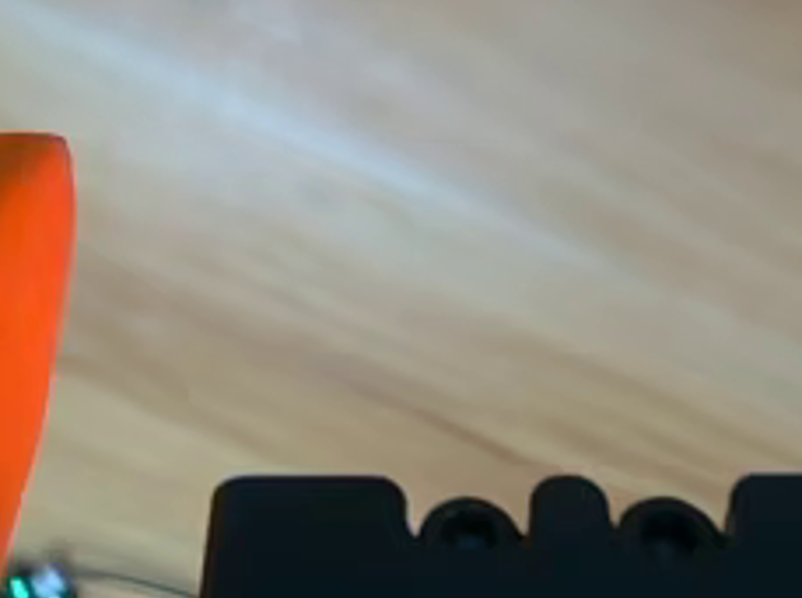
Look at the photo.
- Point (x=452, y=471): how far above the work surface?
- 0.0 centimeters
